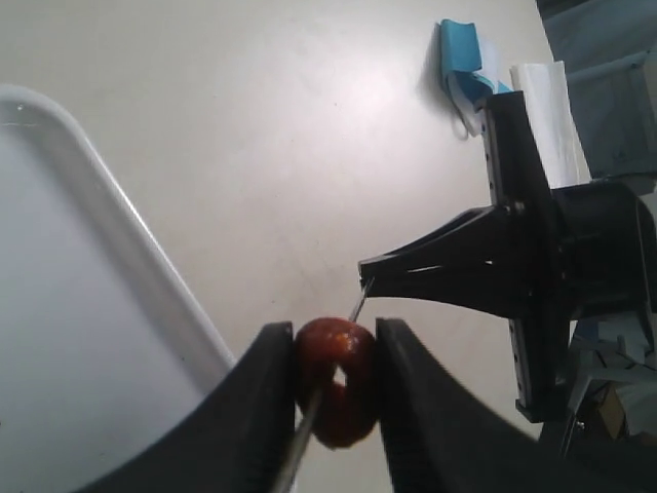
Looking through the camera, the point at <495, 55> is about 51.6 cm away.
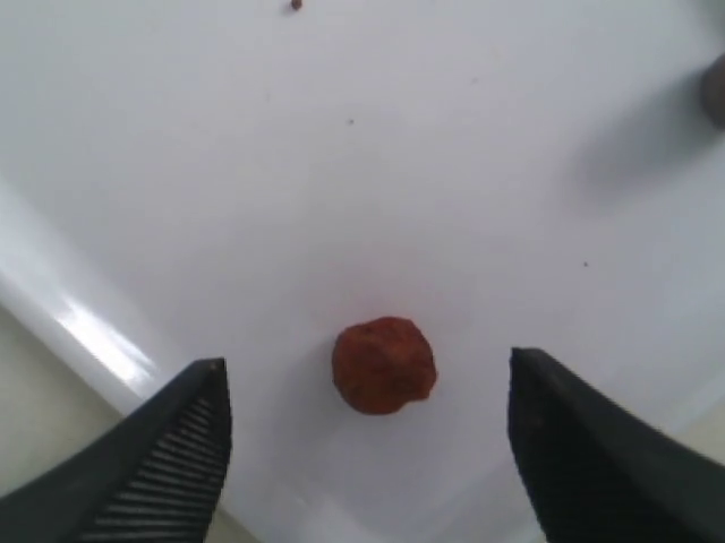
Looking through the camera, the white tray located at <374, 148> is about 13.7 cm away.
